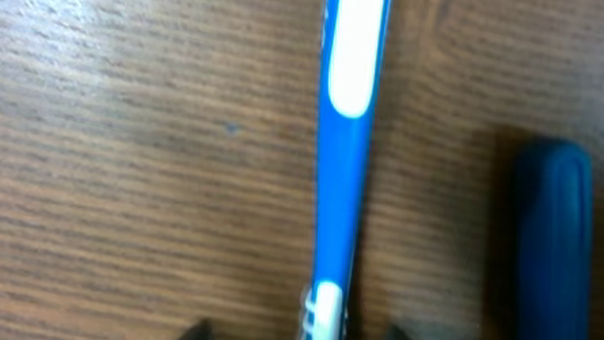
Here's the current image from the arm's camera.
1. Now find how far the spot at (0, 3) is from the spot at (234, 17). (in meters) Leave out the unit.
0.042
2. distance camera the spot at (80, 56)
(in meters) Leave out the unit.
0.082
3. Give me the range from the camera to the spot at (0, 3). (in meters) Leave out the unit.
0.080
